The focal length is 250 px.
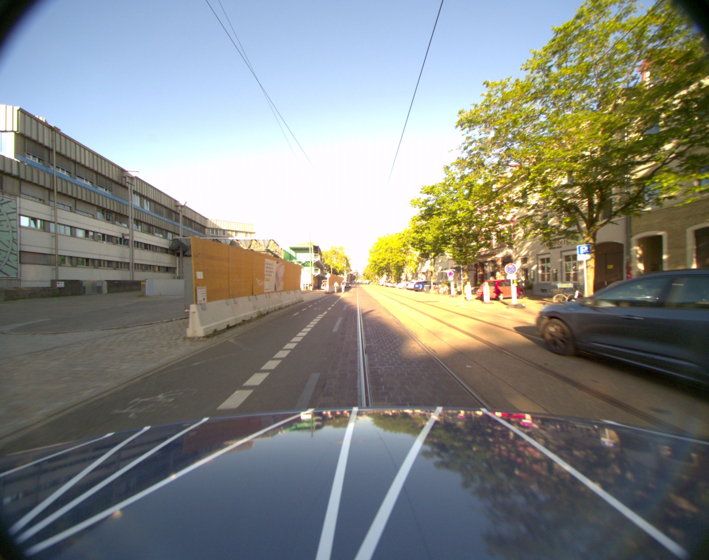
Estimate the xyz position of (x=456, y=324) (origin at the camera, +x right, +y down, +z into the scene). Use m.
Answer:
(3.88, 1.62, 9.62)

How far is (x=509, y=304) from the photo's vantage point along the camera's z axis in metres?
17.0

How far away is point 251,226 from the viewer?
199 ft

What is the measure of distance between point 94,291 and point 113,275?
630 centimetres

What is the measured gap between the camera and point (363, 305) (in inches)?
697

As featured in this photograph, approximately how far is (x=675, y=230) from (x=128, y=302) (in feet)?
106

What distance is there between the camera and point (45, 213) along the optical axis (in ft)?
72.8

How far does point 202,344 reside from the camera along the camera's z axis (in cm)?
730

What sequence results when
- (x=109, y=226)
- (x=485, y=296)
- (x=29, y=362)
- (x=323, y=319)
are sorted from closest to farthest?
(x=29, y=362)
(x=323, y=319)
(x=485, y=296)
(x=109, y=226)

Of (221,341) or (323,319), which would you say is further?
(323,319)

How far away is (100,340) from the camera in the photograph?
25.1 ft

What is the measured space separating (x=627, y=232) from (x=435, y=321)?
1288 cm

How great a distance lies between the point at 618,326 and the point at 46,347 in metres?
12.9

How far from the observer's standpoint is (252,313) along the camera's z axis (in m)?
11.0

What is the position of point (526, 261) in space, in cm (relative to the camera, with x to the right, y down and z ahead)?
(1522, -189, 2216)

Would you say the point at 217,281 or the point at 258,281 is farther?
the point at 258,281

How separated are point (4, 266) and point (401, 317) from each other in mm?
30256

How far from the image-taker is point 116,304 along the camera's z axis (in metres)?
16.7

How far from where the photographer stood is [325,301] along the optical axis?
21.1m

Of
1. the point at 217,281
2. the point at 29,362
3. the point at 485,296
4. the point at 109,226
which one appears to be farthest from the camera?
the point at 109,226

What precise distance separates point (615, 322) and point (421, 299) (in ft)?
61.4

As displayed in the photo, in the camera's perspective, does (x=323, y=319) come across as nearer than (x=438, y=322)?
No

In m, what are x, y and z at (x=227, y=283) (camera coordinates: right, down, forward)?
(-4.75, 0.02, 9.20)
